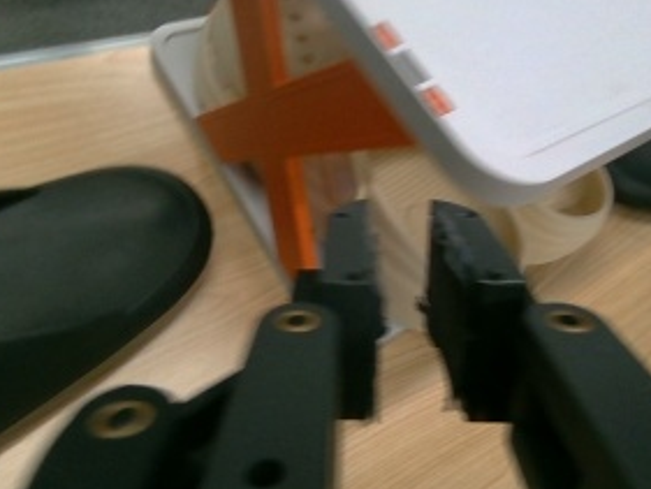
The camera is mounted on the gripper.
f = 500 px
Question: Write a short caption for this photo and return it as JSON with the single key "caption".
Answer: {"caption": "A black gripper near an orange and white rack with cream-coloured shoes"}

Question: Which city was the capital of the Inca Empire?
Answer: Cusco was the capital of the Inca Empire.

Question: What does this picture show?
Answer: It shows a dark gripper reaching towards a white and orange rack holding cream-coloured footwear, with a black shoe to the left, all on a light wood-grain surface.

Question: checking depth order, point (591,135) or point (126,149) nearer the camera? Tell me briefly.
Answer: Weighing point (591,135) against point (126,149) for camera distance, the nearer is point (591,135).

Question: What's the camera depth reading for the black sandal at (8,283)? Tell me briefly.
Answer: The camera is separated from the black sandal at (8,283) by 233 mm.

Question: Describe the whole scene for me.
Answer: Two black gripper fingers with brass-coloured fittings point into a slightly blurry scene on a light wood-grain surface. Ahead of them is a rack with pale grey-white panels and an orange cross-shaped support, with cream-coloured footwear around it. The rounded end of a black shoe or sandal sits on the left, and a patch of dark grey shows at the top left.

